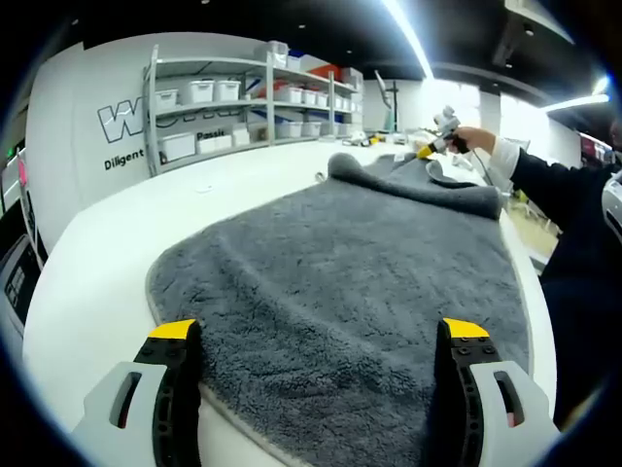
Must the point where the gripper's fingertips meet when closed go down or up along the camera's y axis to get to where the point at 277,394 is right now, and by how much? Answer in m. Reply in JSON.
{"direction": "down", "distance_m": 0.025}

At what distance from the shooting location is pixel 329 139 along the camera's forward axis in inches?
53.94

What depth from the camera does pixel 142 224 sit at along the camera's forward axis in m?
0.26

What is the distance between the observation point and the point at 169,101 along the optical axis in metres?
1.36

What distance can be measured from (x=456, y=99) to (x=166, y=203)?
21.511 feet

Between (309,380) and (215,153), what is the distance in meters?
2.51

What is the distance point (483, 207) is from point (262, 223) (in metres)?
0.34

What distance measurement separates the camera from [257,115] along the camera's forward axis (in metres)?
2.82

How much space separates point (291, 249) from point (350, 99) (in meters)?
5.41

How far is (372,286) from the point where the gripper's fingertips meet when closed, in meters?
0.05

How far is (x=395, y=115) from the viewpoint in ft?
6.37

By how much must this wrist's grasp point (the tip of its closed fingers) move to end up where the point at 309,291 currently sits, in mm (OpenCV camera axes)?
(-1, -10, 15)

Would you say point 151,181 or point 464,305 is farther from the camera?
point 151,181

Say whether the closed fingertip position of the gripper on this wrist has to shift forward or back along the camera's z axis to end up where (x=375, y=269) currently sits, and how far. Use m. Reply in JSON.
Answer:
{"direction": "forward", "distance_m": 0.035}

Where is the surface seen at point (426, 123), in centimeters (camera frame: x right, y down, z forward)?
(315.8, -314.6, 464.0)

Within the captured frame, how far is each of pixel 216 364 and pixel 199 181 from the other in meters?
0.51

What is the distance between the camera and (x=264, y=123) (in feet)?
9.59

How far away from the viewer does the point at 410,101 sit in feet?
15.30

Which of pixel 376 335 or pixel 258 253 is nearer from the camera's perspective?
pixel 376 335

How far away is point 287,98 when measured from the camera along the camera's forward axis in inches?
103.85

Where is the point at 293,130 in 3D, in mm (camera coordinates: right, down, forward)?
(-341, -1642, 3002)

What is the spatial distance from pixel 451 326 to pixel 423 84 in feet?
21.99

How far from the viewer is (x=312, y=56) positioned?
333.6 cm

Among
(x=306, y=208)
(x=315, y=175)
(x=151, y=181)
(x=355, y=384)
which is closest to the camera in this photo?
(x=355, y=384)

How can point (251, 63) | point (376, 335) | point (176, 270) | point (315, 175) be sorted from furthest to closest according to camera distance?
point (251, 63)
point (315, 175)
point (176, 270)
point (376, 335)

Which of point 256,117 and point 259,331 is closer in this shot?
point 259,331

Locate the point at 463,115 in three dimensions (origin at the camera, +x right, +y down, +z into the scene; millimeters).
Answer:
(4046, -3236, 3846)
